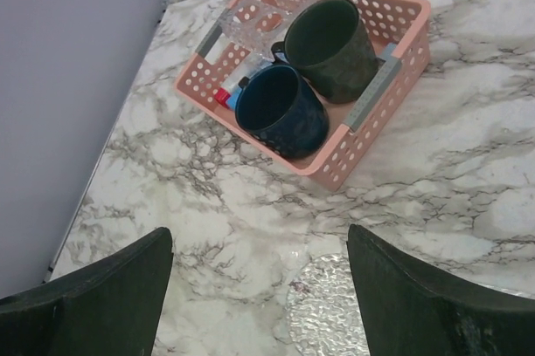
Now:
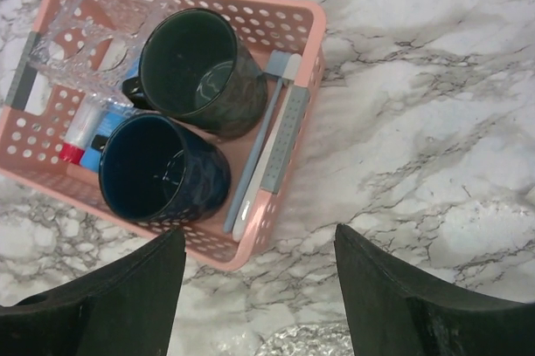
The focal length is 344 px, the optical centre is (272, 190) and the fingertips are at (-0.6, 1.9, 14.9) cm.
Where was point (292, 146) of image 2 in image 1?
[377, 102]
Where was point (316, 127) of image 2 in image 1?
[408, 107]
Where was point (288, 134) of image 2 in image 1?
[374, 89]
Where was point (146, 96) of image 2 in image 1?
[284, 52]
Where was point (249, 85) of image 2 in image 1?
[359, 59]
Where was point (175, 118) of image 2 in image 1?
[299, 70]
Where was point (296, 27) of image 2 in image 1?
[409, 20]
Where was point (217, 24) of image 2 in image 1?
[348, 9]
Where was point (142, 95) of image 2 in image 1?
[282, 54]
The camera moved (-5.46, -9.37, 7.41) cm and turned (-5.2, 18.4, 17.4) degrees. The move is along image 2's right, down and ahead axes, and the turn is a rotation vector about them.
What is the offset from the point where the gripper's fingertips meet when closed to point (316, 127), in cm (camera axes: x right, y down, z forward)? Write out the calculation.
Same point in image 1: (408, 107)
Lens distortion: small
Without the rotation = (408, 107) rotated by (5.2, -18.4, -17.4) degrees = (261, 59)
Parallax in y = 59 − 127 = -68 px
Pixels from centre = 59 − 190 = -131 px
Depth = (focal length × move down − pixels from centre × move ahead) ÷ parallax = (344 × (-9.37) − (-131) × 7.41) ÷ (-68) = (-3223.28 − (-970.71)) ÷ (-68) = -2252.57 ÷ (-68) = 33.1 cm
Right of the camera = (x − centre x) × depth ÷ focal length = (316 − 272) × 33.1 ÷ 344 = 4.2 cm
Down from the camera = (y − centre y) × depth ÷ focal length = (127 − 190) × 33.1 ÷ 344 = -6.1 cm
Offset = (right, down, depth) − fingertips = (4.2, -6.1, 33.1) − (-0.6, 1.9, 14.9) = (4.8, -8.0, 18.2) cm
Between the fingers? no
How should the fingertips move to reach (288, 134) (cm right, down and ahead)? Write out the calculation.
Same point in image 1: (374, 89)
Lens distortion: small
Without the rotation = (374, 89) rotated by (5.2, -18.4, -17.4) degrees = (224, 48)
Parallax in y = 48 − 134 = -86 px
Pixels from centre = 48 − 190 = -142 px
Depth = (focal length × move down − pixels from centre × move ahead) ÷ parallax = (344 × (-9.37) − (-142) × 7.41) ÷ (-86) = (-3223.28 − (-1052.22)) ÷ (-86) = -2171.06 ÷ (-86) = 25.2 cm
Right of the camera = (x − centre x) × depth ÷ focal length = (288 − 272) × 25.2 ÷ 344 = 1.2 cm
Down from the camera = (y − centre y) × depth ÷ focal length = (134 − 190) × 25.2 ÷ 344 = -4.1 cm
Offset = (right, down, depth) − fingertips = (1.2, -4.1, 25.2) − (-0.6, 1.9, 14.9) = (1.8, -6.0, 10.3) cm
Between the fingers? no
